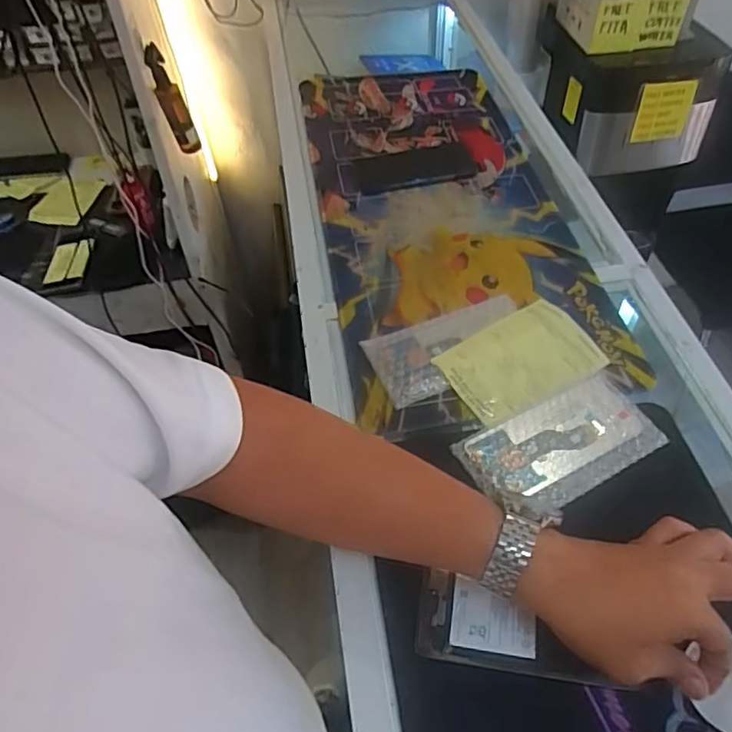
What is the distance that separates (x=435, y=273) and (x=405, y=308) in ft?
0.215

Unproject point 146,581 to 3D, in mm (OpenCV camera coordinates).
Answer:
(-109, 108, 303)

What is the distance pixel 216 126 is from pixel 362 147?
731 mm

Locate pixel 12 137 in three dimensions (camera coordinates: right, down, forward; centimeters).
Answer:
(-79.3, -51.8, 139.4)

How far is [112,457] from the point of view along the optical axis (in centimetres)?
31.2

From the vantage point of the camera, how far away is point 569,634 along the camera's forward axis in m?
0.354

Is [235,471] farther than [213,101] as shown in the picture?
No

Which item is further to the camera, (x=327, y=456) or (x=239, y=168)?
(x=239, y=168)

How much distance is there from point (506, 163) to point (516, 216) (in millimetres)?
119

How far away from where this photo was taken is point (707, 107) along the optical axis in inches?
46.09

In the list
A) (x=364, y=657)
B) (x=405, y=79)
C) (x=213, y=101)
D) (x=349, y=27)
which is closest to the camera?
(x=364, y=657)

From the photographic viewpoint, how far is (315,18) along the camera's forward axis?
1.230m

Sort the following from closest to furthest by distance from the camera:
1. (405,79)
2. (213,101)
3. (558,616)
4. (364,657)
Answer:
(558,616) < (364,657) < (405,79) < (213,101)

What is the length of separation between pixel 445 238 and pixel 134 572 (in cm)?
52.6

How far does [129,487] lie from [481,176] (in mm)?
625

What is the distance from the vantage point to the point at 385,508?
1.243 feet

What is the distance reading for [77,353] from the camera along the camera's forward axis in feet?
1.023

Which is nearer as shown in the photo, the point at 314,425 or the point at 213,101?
the point at 314,425

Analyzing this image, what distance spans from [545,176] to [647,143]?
572 mm

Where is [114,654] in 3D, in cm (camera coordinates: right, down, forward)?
(-10.8, 12.6, 26.5)

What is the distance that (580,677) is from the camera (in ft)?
1.297

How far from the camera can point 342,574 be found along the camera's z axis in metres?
0.443

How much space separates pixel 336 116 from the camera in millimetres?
899
